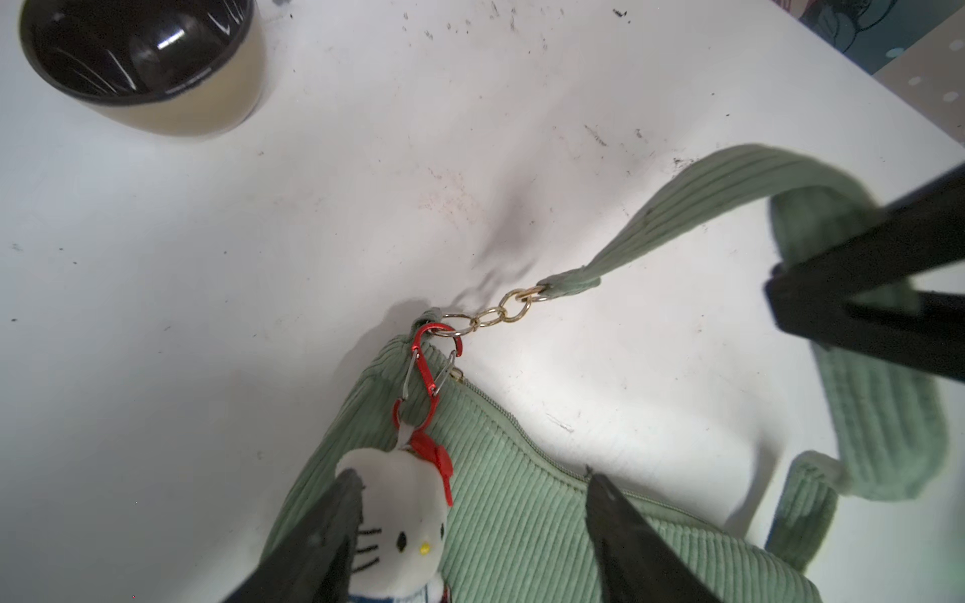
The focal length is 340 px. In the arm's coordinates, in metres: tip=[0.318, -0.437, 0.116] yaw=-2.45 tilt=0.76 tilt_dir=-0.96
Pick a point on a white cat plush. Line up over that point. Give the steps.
White cat plush: pixel (403, 511)
Where the gripper would land: (464, 447)
Error right in the image ≈ -0.025 m
Error up in the image ≈ -0.017 m
Image right, in the arm's axes = (cos(yaw), sin(yaw)) = (cos(-2.45), sin(-2.45)) = (-0.770, -0.638)
Image up, in the arm's axes = (-sin(yaw), cos(yaw)) = (0.638, -0.770)
Move = error right * image right + error up * image up = -0.025 * (-0.770, -0.638) + (-0.017) * (0.638, -0.770) = (0.008, 0.029) m
Target = tip + move = (0.318, -0.437) + (0.008, 0.029) = (0.326, -0.408) m
Distance to move = sqrt(0.008^2 + 0.029^2) = 0.030 m
Already lined up (within 0.02 m)? 0.030 >= 0.02, so no
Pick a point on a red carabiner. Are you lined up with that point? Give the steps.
Red carabiner: pixel (424, 367)
Where the gripper would land: (464, 447)
Error right in the image ≈ -0.020 m
Error up in the image ≈ 0.036 m
Image right, in the arm's axes = (cos(yaw), sin(yaw)) = (cos(-2.45), sin(-2.45)) = (-0.770, -0.638)
Image up, in the arm's axes = (-sin(yaw), cos(yaw)) = (0.638, -0.770)
Move = error right * image right + error up * image up = -0.020 * (-0.770, -0.638) + 0.036 * (0.638, -0.770) = (0.038, -0.015) m
Target = tip + move = (0.318, -0.437) + (0.038, -0.015) = (0.356, -0.452) m
Distance to move = sqrt(0.038^2 + (-0.015)^2) = 0.041 m
Lined up (within 0.02 m)? 0.041 >= 0.02, so no
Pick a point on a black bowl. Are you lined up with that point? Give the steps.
Black bowl: pixel (141, 56)
Where the gripper would land: (464, 447)
Error right in the image ≈ -0.199 m
Error up in the image ≈ 0.210 m
Image right, in the arm's axes = (cos(yaw), sin(yaw)) = (cos(-2.45), sin(-2.45)) = (-0.770, -0.638)
Image up, in the arm's axes = (-sin(yaw), cos(yaw)) = (0.638, -0.770)
Move = error right * image right + error up * image up = -0.199 * (-0.770, -0.638) + 0.210 * (0.638, -0.770) = (0.287, -0.035) m
Target = tip + move = (0.318, -0.437) + (0.287, -0.035) = (0.605, -0.472) m
Distance to move = sqrt(0.287^2 + (-0.035)^2) = 0.289 m
Lined up (within 0.02 m)? 0.289 >= 0.02, so no
